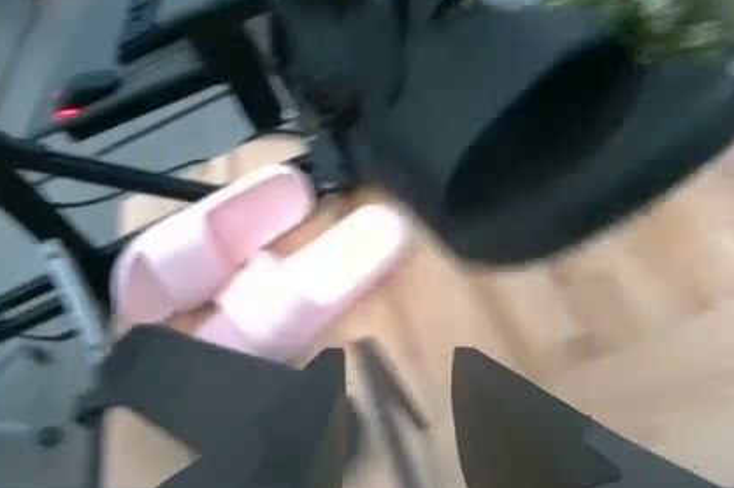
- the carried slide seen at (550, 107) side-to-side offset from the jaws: Right: 6.1 centimetres.
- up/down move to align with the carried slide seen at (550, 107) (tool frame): Up: 3.8 centimetres.
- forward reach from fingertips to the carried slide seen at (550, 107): 11.6 centimetres.
